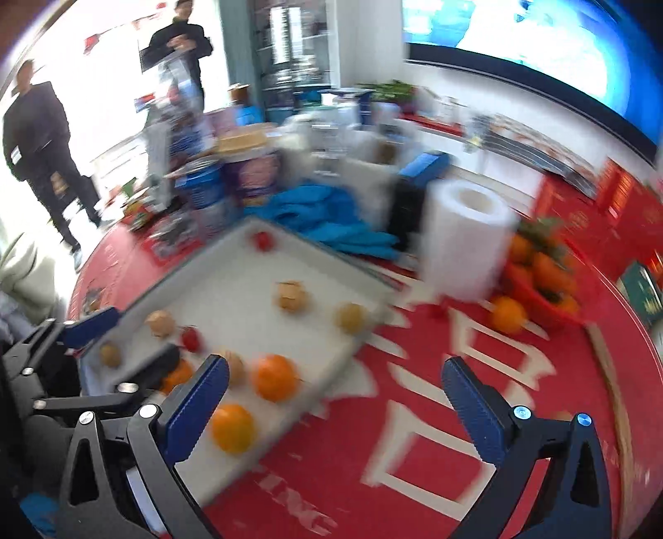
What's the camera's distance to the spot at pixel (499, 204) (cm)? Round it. 19 cm
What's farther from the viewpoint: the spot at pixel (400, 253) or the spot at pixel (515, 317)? The spot at pixel (400, 253)
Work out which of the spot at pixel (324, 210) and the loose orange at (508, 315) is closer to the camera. The loose orange at (508, 315)
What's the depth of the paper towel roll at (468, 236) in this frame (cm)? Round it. 19 cm
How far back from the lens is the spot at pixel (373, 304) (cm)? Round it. 24 cm
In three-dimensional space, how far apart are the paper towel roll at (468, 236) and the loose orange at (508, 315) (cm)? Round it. 9 cm
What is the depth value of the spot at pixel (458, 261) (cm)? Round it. 21 cm
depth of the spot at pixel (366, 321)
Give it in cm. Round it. 21 cm
